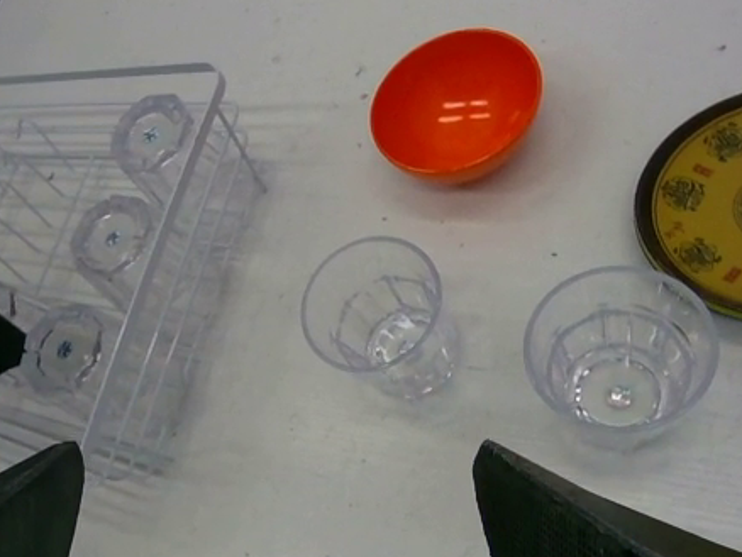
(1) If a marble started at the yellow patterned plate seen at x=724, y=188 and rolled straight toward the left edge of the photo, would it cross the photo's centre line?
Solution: yes
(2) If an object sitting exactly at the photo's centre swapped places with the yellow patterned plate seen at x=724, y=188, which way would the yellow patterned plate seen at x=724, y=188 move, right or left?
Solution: left
